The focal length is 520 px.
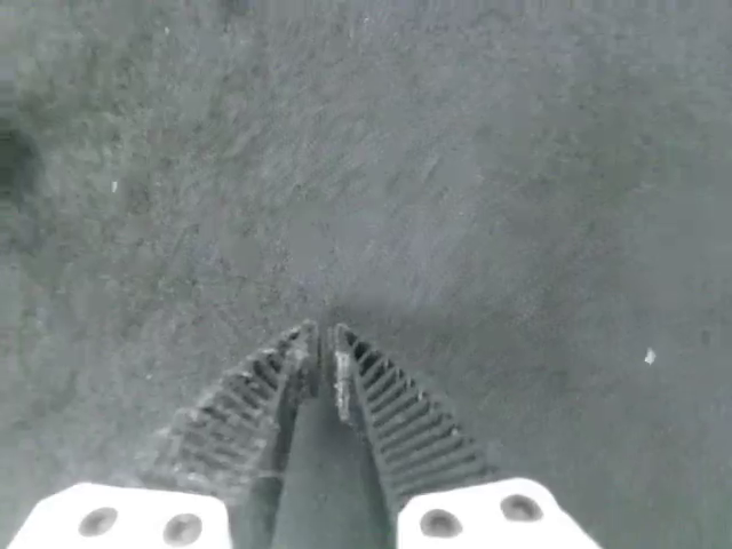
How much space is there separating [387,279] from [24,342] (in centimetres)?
9.2

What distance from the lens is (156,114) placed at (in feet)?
0.445

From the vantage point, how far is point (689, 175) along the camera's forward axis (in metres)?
0.157

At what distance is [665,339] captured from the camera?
15.2 cm

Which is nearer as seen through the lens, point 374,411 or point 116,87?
point 374,411

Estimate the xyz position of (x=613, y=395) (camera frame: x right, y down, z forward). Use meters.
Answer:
(0.073, 0.037, 0.149)

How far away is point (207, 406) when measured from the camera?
9.5 cm

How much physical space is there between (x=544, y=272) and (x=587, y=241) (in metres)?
0.016

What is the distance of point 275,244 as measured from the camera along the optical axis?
5.43 inches

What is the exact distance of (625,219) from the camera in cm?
15.3

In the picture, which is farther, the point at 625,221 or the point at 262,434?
the point at 625,221

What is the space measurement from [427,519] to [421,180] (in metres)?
0.093

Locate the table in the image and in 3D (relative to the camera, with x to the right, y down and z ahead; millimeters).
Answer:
(515, 172), at (45, -27, 149)

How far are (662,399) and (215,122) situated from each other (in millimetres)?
148

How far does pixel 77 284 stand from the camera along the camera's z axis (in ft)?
0.428

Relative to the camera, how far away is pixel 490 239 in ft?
0.480

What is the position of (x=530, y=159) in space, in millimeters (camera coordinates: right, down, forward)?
(49, -31, 150)

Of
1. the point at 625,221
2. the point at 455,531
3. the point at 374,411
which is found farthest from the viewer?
the point at 625,221
